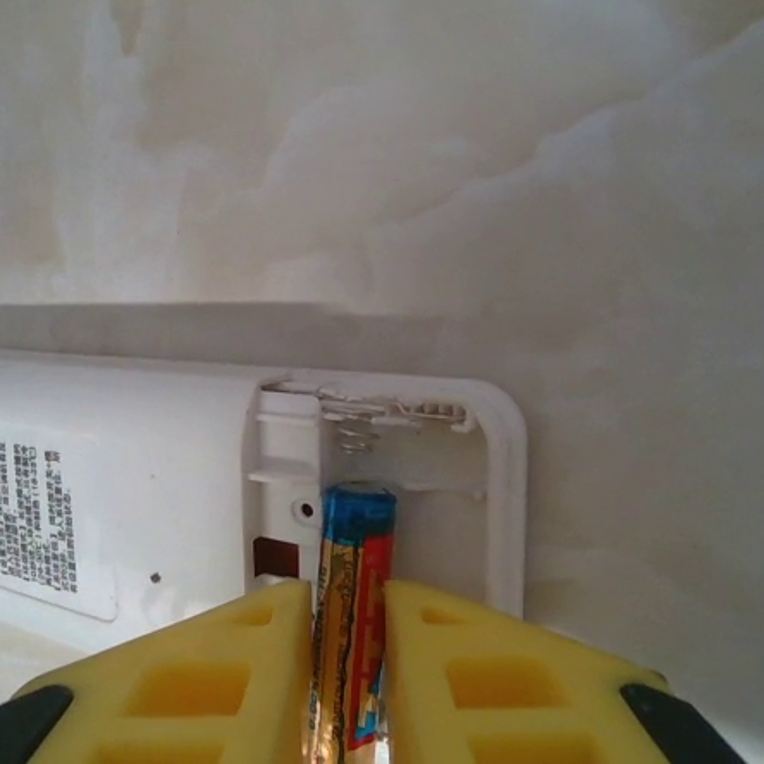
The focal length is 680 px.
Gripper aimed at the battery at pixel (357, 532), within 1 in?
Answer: yes
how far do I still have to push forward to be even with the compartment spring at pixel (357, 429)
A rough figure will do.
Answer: roughly 2 cm
